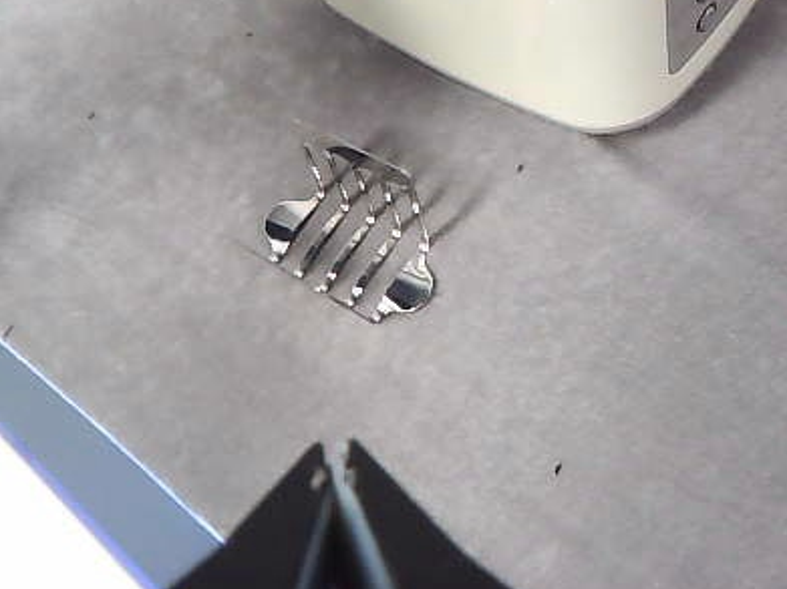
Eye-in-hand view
what's the forward distance to the rack at pixel <357, 232> from the fingertips along the gripper's pointing direction
(Unit: mm) 383 millimeters.
Should the end effector go left or right so it's aligned with the rack at pixel <357, 232>? Right.
